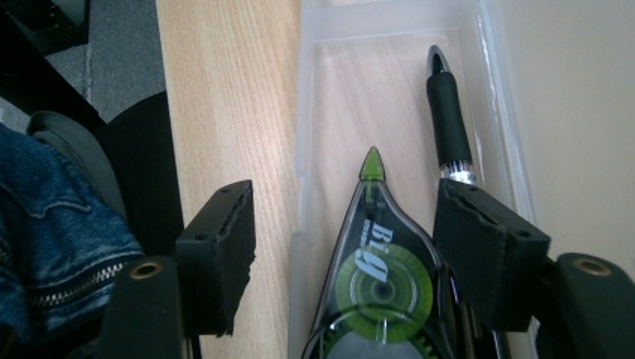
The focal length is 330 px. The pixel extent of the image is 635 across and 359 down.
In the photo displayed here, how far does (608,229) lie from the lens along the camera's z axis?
11.2 centimetres

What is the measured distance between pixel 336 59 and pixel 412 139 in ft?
0.176

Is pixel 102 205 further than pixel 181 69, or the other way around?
pixel 102 205

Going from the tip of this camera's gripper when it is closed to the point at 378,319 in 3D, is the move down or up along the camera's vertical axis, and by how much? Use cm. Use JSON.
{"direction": "down", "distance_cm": 3.8}

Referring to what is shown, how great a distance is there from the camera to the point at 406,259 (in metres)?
0.091

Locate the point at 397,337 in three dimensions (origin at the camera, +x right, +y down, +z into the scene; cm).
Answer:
(2.4, 4.7, 9.7)

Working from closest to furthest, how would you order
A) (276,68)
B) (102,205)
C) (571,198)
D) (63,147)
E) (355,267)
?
(355,267) → (571,198) → (276,68) → (102,205) → (63,147)

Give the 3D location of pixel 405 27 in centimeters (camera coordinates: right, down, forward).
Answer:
(4.1, -7.1, 15.2)

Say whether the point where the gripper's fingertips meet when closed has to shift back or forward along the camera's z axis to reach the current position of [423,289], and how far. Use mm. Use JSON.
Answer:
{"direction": "back", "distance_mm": 25}

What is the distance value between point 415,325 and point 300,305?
4.7cm

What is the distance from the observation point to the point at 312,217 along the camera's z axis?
131 millimetres

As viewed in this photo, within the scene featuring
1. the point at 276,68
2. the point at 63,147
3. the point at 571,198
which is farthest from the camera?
the point at 63,147

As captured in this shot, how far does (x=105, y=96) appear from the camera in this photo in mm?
1031

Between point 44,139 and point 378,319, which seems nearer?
point 378,319

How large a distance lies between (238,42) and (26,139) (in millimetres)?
169

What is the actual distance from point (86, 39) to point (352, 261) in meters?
1.418

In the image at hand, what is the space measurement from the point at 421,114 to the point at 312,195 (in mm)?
57

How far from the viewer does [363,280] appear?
0.316ft

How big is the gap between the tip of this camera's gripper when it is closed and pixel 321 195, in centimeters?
2.2

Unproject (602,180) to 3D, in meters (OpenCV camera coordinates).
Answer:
(0.104, 0.000, 0.118)

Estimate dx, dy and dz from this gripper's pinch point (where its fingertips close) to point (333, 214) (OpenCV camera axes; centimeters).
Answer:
(-0.2, 0.8, 1.7)

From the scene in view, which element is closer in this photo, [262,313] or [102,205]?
[262,313]

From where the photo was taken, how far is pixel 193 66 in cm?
16.5

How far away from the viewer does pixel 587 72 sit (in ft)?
0.430

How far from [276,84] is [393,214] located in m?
0.089

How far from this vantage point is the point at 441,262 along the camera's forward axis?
9.2cm

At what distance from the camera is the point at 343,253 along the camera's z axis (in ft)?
0.309
